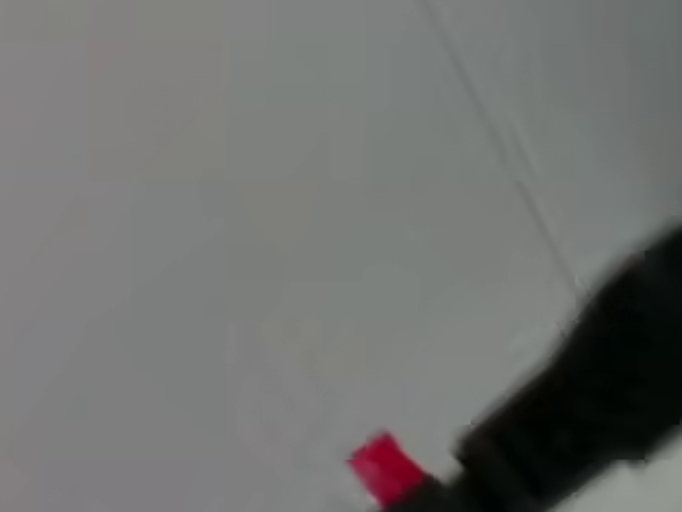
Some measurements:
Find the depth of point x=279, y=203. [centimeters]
Roughly 65.7 cm
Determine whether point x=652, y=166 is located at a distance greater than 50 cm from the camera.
Yes
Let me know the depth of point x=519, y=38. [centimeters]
Roughly 84.0 cm
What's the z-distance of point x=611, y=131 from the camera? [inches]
Roughly 35.3 in
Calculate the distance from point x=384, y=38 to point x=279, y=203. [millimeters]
Roughly 144 mm
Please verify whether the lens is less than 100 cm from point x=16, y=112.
Yes
